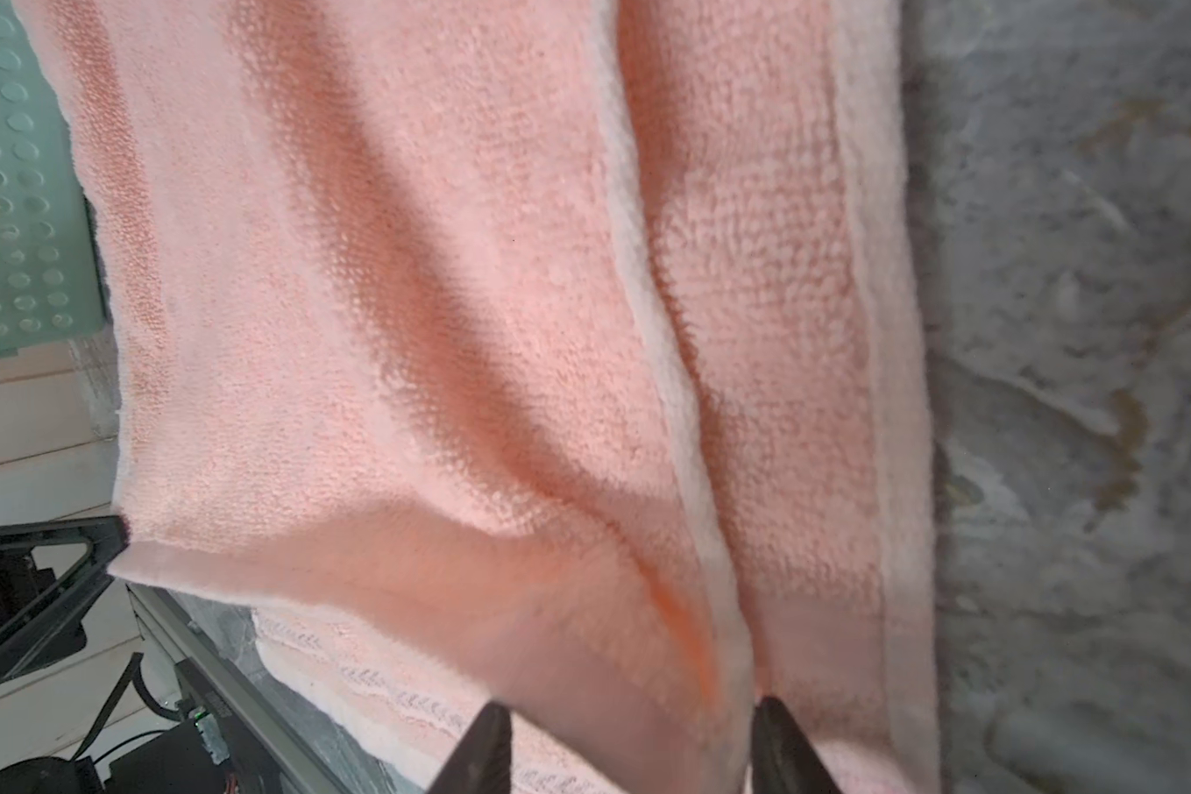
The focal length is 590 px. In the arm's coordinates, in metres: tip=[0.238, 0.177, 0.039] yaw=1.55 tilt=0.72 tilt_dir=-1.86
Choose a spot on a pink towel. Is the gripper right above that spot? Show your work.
Pink towel: at (492, 146)
Spot straight below the gripper: (700, 655)
Offset right in the image ~ -0.037 m
Offset up in the image ~ 0.085 m
Image right, in the arm's axes = (cos(yaw), sin(yaw)) = (cos(1.55), sin(1.55)) = (0.021, 1.000)
Image up, in the arm's axes = (-sin(yaw), cos(yaw)) = (-1.000, 0.021)
Move = offset right * image right + offset up * image up = -0.037 * (0.021, 1.000) + 0.085 * (-1.000, 0.021) = (-0.086, -0.035) m
Target = tip + move = (0.238, 0.177) + (-0.086, -0.035) = (0.152, 0.142) m
Distance to move = sqrt((-0.086)**2 + (-0.035)**2) = 0.093 m
Lined up (within 0.02 m)? 0.093 >= 0.02, so no
